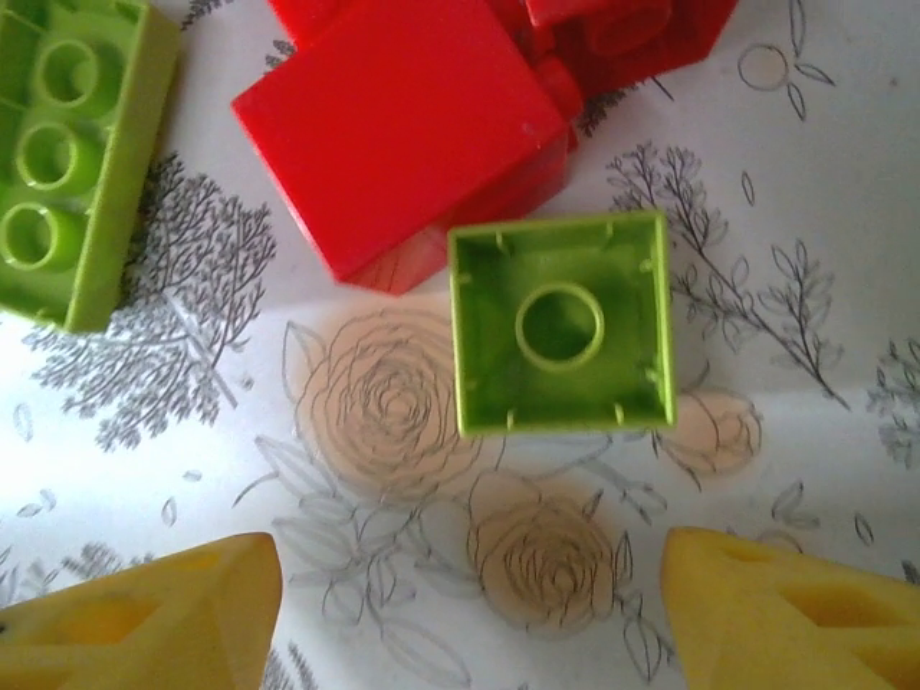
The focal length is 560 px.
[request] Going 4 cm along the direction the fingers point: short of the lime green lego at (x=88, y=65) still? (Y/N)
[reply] Y
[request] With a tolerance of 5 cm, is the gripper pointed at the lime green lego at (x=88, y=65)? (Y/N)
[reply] N
